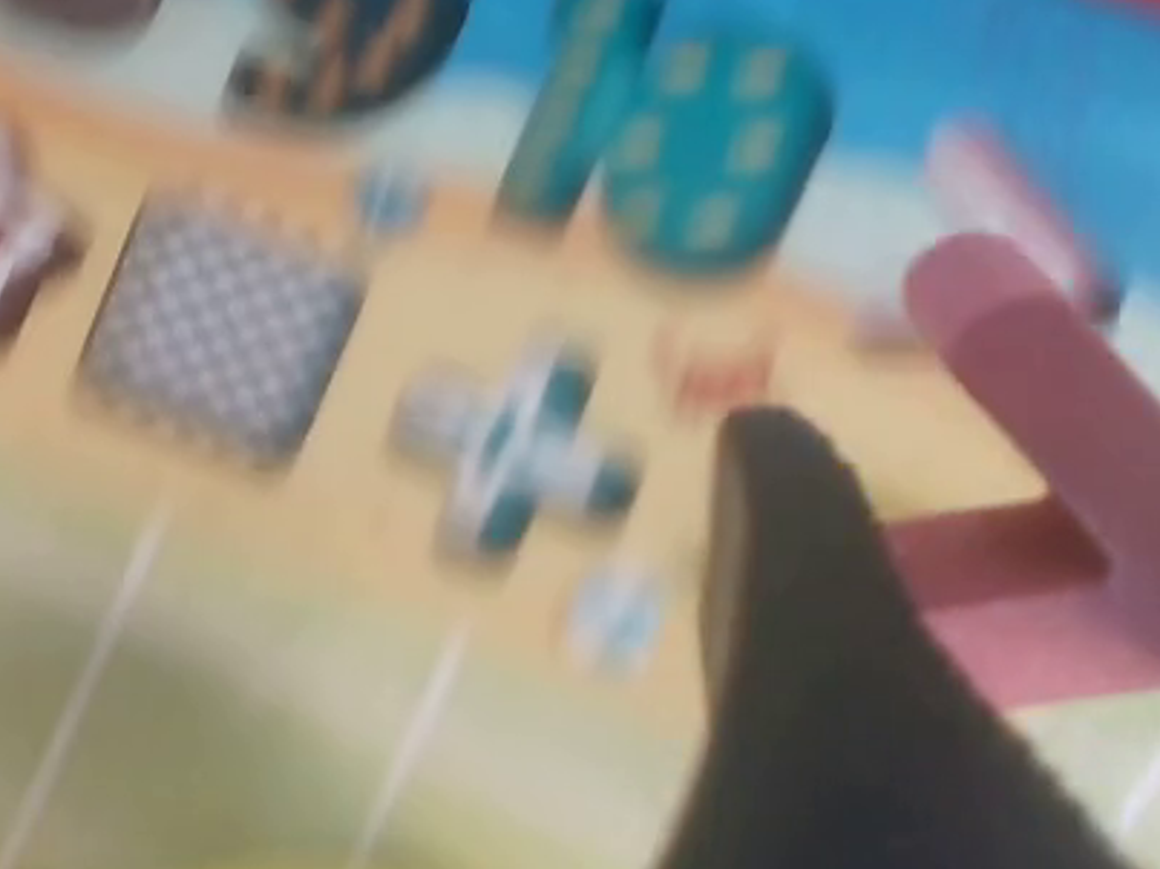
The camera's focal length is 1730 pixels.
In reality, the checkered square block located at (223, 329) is 3.4 centimetres wide.
